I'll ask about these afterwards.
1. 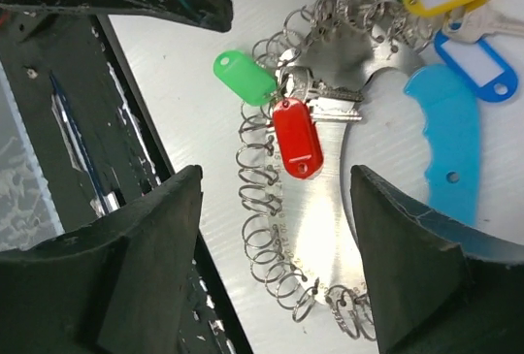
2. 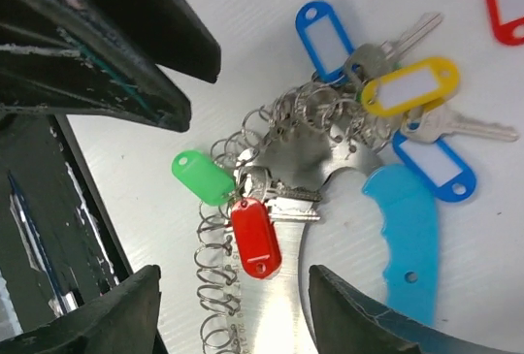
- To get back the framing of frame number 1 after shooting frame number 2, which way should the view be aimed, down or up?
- down
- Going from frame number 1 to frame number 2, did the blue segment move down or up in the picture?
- down
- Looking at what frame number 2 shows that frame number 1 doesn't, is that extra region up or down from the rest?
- up
